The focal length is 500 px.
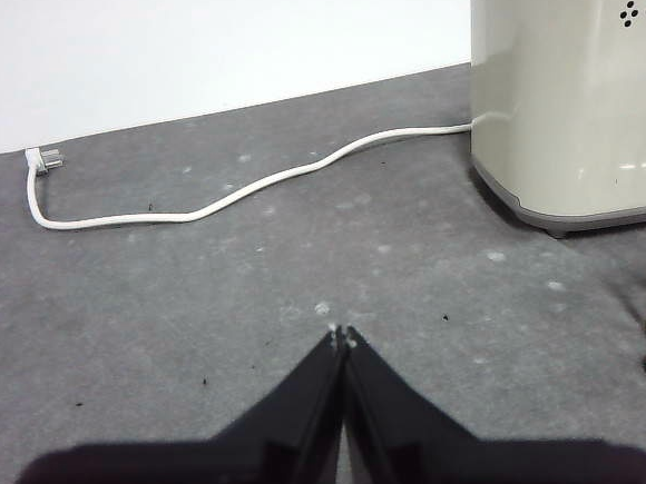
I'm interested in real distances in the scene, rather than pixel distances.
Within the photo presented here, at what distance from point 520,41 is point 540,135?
0.057 meters

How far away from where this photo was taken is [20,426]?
11.50 inches

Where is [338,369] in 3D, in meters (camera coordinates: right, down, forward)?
(0.003, 0.028, 0.109)

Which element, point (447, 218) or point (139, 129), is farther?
point (139, 129)

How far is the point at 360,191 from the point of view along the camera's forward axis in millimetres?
460

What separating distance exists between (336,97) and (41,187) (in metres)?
0.386

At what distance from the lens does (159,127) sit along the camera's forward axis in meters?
0.722

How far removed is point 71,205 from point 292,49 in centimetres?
36.3

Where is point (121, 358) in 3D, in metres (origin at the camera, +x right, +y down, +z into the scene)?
(-0.127, 0.074, 0.326)

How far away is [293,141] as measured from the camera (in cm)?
59.4

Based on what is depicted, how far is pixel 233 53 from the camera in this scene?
27.79 inches

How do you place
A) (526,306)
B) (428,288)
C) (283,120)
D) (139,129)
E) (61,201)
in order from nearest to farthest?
1. (526,306)
2. (428,288)
3. (61,201)
4. (283,120)
5. (139,129)

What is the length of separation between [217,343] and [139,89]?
512mm

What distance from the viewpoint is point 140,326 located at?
34.9 cm

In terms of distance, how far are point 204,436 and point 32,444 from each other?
97mm

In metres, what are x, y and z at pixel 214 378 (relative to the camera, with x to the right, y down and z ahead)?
(-0.063, 0.079, 0.296)

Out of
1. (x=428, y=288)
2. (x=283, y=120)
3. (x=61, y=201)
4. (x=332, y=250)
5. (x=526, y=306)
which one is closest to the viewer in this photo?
(x=526, y=306)

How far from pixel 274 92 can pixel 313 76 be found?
0.062 m

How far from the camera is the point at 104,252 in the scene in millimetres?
446

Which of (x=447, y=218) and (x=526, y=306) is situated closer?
(x=526, y=306)

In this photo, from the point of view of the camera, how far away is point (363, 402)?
92 mm

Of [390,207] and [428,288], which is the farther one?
[390,207]

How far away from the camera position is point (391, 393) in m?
0.094
